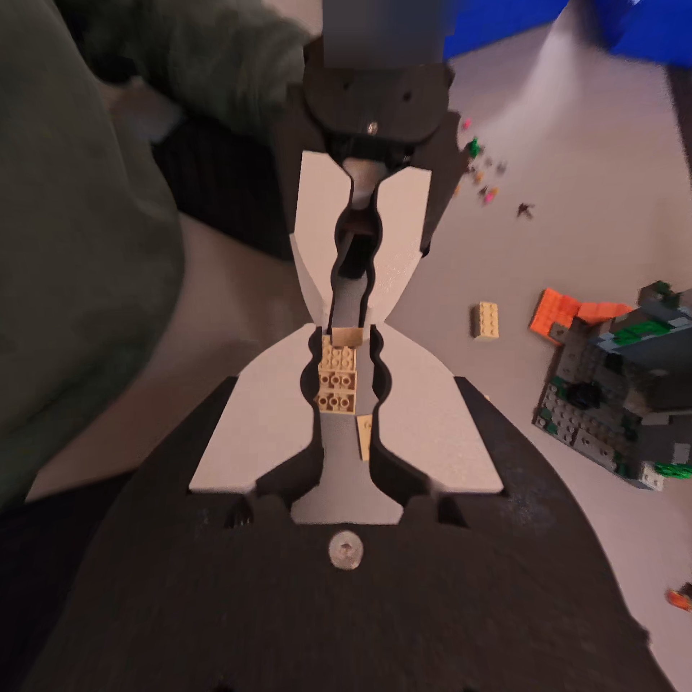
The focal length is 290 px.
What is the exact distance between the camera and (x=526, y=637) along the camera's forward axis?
0.04 metres

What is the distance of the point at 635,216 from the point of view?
0.32 meters

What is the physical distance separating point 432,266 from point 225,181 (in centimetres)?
19.9

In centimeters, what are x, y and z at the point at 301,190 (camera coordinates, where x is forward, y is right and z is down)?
(14.7, -2.3, -7.9)

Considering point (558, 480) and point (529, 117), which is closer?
point (558, 480)

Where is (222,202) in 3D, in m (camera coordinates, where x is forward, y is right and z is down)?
(0.246, -0.105, -0.122)

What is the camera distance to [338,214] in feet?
0.49

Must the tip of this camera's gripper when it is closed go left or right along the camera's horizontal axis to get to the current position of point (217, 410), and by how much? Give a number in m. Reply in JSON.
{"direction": "left", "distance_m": 0.036}

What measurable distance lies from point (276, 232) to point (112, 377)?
0.527 feet

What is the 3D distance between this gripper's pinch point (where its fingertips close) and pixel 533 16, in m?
0.54

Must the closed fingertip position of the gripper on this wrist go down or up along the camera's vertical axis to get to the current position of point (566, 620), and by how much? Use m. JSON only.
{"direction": "down", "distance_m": 0.048}

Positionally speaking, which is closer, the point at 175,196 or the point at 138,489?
the point at 138,489

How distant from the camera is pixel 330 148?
0.15m

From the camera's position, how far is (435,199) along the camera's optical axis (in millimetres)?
150

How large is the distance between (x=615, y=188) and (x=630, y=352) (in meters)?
0.21

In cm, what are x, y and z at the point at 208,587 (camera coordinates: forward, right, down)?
(4.5, -2.1, 3.7)

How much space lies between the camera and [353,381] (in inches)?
8.80

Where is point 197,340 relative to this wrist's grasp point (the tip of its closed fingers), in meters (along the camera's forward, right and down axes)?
(0.085, -0.117, 0.004)

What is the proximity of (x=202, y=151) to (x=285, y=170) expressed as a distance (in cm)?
17.1

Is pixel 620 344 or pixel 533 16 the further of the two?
pixel 533 16

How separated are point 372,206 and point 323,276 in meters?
0.05

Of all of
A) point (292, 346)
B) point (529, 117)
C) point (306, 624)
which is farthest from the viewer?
point (529, 117)

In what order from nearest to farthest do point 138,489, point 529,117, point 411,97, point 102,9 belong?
point 138,489 < point 411,97 < point 102,9 < point 529,117

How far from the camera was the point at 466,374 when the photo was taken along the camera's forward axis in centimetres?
24.7

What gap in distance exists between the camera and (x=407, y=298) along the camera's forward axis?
0.859 feet

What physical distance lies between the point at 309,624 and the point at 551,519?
0.05m

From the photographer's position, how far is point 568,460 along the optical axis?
0.23m
